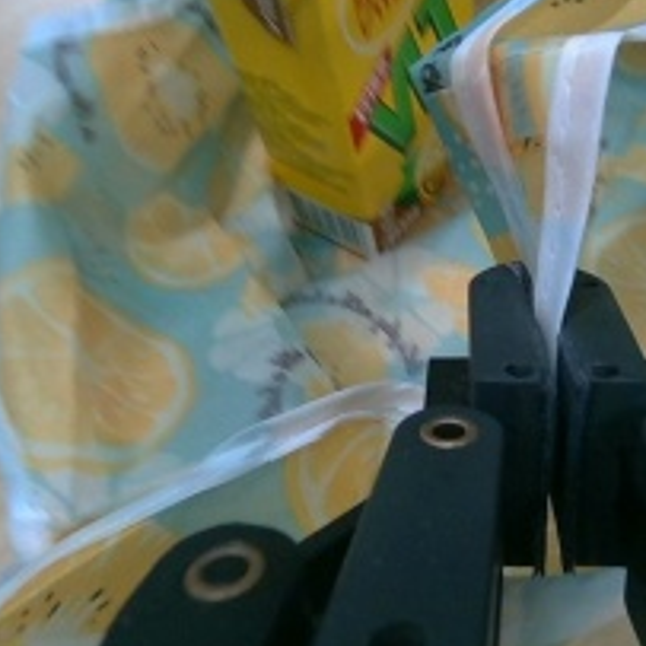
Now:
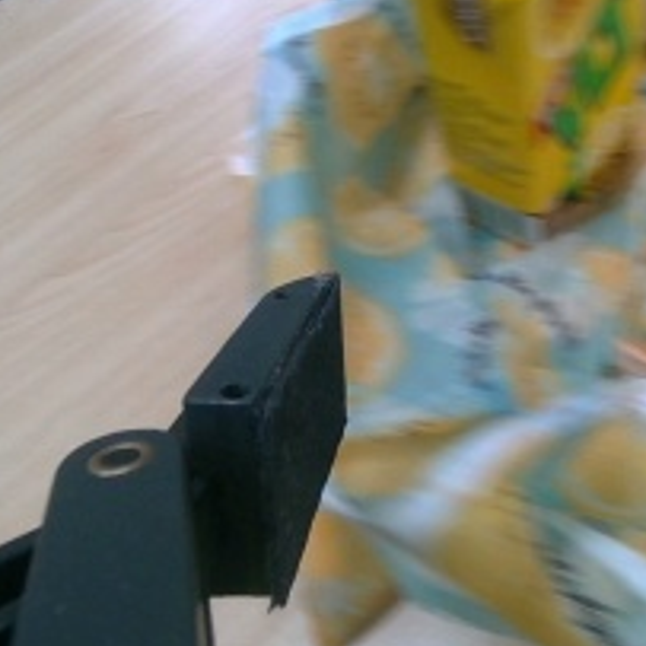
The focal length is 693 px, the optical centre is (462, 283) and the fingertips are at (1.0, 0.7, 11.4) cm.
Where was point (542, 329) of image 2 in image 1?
[383, 353]
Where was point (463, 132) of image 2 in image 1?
[283, 132]
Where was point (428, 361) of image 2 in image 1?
[221, 404]
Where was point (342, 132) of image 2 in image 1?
[129, 153]
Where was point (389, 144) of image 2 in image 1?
[208, 157]
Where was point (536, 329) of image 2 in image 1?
[378, 354]
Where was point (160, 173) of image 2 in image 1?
out of view
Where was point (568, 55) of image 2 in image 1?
[382, 48]
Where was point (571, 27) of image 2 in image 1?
[383, 17]
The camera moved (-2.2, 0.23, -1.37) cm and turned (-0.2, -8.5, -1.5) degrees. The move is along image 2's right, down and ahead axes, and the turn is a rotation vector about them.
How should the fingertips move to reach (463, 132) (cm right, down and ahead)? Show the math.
In image 1: (283, 132)
Lens distortion: small
Corrected for the turn = (283, 132) rotated by (0.2, 8.5, 1.5) degrees = (393, 130)
Shift in x = 393 − 463 = -70 px
Pixels from centre = 393 − 462 = -69 px
Depth = (focal length × move right − pixels from centre × move ahead) ÷ shift = (693 × (-2.2) − (-69) × (-1.37)) ÷ (-70) = (-1524.6 − 94.53) ÷ (-70) = -1619.13 ÷ (-70) = 23.1 cm
Right of the camera = (x − centre x) × depth ÷ focal length = (463 − 462) × 23.1 ÷ 693 = 0.0 cm
Down from the camera = (y − centre y) × depth ÷ focal length = (132 − 283) × 23.1 ÷ 693 = -5.0 cm
Offset = (right, down, depth) − fingertips = (0.0, -5.0, 23.1) − (1.0, 0.7, 11.4) = (-1.0, -5.7, 11.7) cm
Would closing now pinch that exact spot? no
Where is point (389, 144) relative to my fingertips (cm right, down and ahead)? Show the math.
In image 1: (208, 157)
Lens distortion: small
Corrected for the turn = (208, 157) rotated by (0.2, 8.5, 1.5) degrees = (322, 155)
Shift in x = 322 − 389 = -67 px
Pixels from centre = 322 − 462 = -140 px
Depth = (focal length × move right − pixels from centre × move ahead) ÷ shift = (693 × (-2.2) − (-140) × (-1.37)) ÷ (-67) = (-1524.6 − 191.8) ÷ (-67) = -1716.4 ÷ (-67) = 25.6 cm
Right of the camera = (x − centre x) × depth ÷ focal length = (389 − 462) × 25.6 ÷ 693 = -2.7 cm
Down from the camera = (y − centre y) × depth ÷ focal length = (144 − 283) × 25.6 ÷ 693 = -5.1 cm
Offset = (right, down, depth) − fingertips = (-2.7, -5.1, 25.6) − (1.0, 0.7, 11.4) = (-3.7, -5.8, 14.2) cm
Would closing now pinch that exact spot? no
